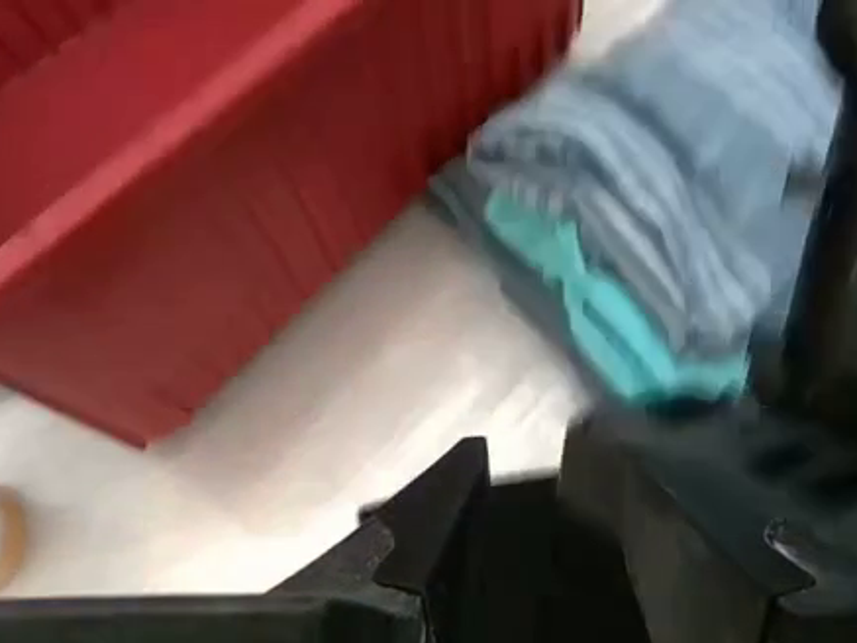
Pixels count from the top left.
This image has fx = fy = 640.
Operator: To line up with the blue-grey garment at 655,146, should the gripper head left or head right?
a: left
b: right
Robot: b: right
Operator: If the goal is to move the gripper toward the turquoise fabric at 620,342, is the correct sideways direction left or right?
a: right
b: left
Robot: a: right
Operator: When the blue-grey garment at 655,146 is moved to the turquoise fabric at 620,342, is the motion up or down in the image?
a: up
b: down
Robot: b: down
